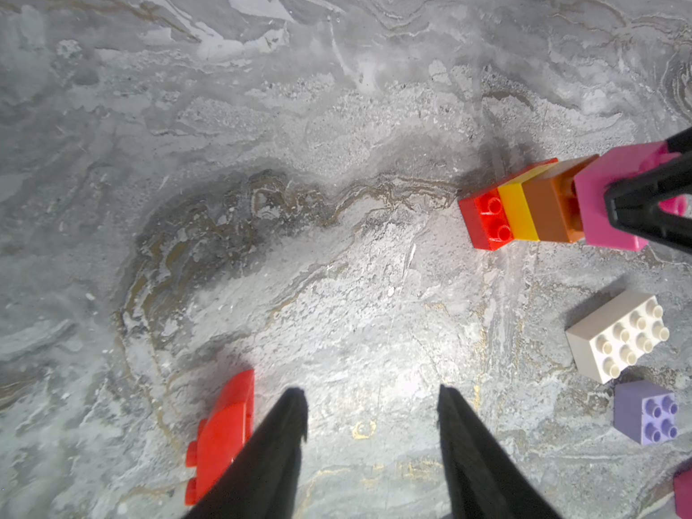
Question: If motion from the tipped red brick at (225, 429)'s position to the pink brick at (600, 204)'s position continued one more equal step, would it end up to the left or right of the pink brick at (600, 204)?
Answer: right

Question: Interpolating halfway from the tipped red brick at (225, 429) toward the pink brick at (600, 204), is the new point to the left or right of where you started?
Answer: right

